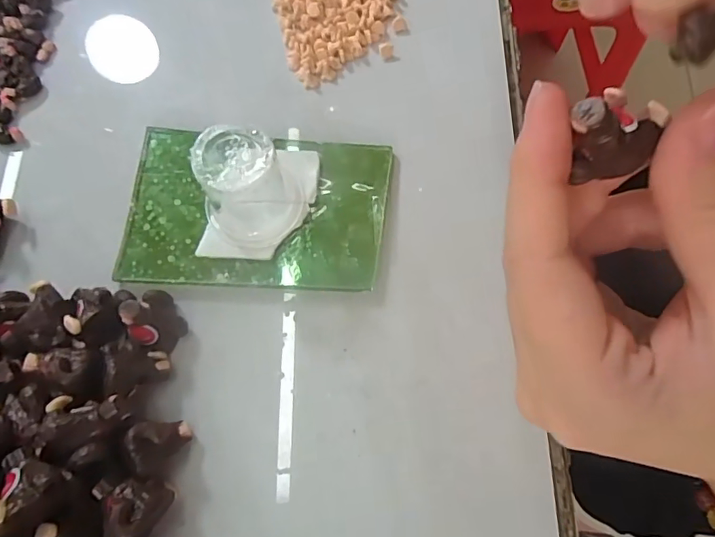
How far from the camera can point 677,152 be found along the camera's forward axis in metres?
0.107

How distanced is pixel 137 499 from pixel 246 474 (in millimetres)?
36

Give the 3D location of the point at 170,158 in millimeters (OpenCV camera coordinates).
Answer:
(-79, -46, 209)

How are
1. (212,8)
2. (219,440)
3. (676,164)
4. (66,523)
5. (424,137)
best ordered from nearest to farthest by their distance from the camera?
(676,164) → (66,523) → (219,440) → (424,137) → (212,8)

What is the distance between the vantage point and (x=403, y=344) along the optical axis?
7.42 inches

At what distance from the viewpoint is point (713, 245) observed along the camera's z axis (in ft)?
0.361

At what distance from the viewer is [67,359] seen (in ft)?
0.546

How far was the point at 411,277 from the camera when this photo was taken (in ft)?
0.638

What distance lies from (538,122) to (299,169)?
114 mm

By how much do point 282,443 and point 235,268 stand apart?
0.223ft

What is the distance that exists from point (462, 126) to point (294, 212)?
86mm

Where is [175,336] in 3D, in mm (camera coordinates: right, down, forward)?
(-68, 25, 187)

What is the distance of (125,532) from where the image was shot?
14.8 centimetres

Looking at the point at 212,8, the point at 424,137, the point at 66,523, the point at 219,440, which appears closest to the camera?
the point at 66,523

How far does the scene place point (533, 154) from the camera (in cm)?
11.0

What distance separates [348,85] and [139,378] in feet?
0.495

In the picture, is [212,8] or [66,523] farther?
[212,8]

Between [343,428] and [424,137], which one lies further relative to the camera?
[424,137]

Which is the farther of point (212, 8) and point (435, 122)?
point (212, 8)

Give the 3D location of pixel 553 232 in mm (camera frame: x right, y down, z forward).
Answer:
(44, -8, 109)

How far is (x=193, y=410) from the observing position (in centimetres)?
18.3

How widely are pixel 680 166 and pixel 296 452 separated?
147mm

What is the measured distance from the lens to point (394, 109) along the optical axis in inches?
8.75
